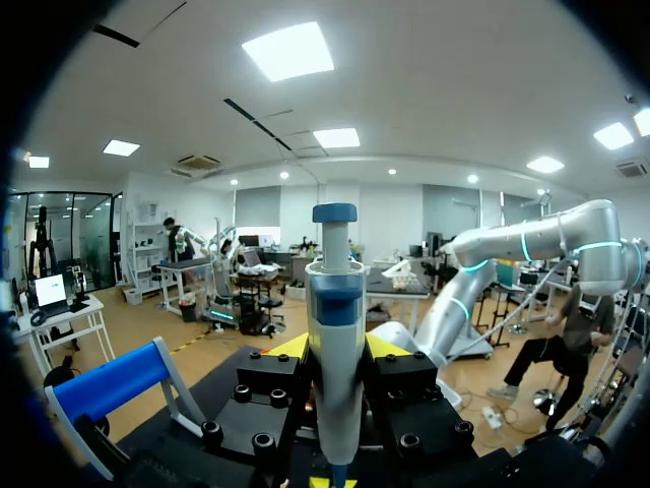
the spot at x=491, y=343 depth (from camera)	75.4 in.
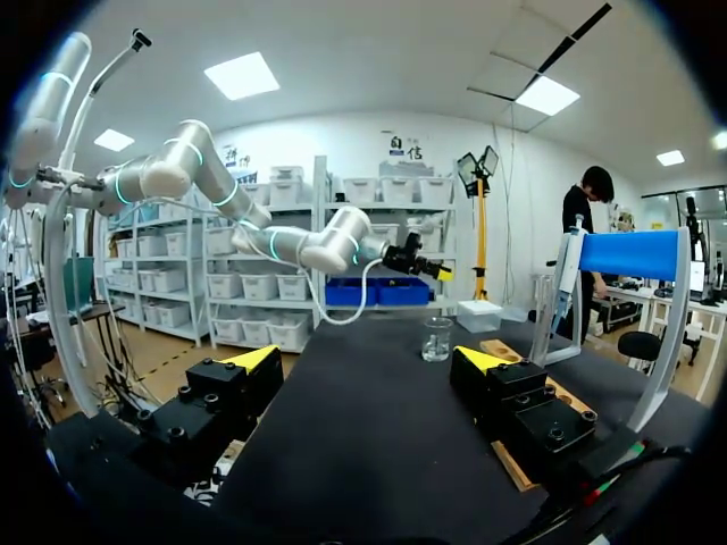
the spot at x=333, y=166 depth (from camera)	94.7 in.
